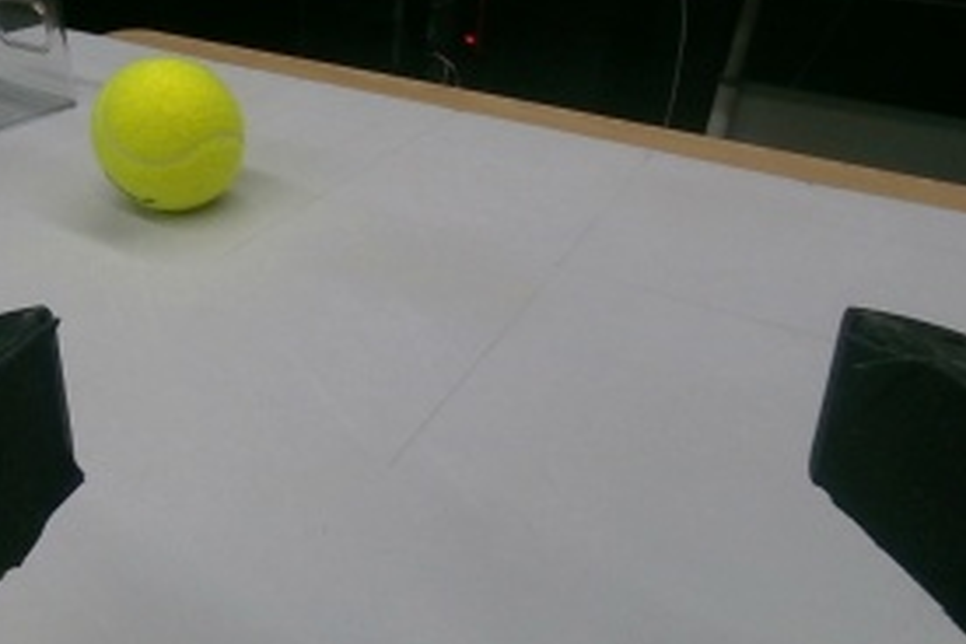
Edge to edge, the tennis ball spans 6.3cm.
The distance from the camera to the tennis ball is 31.1cm.
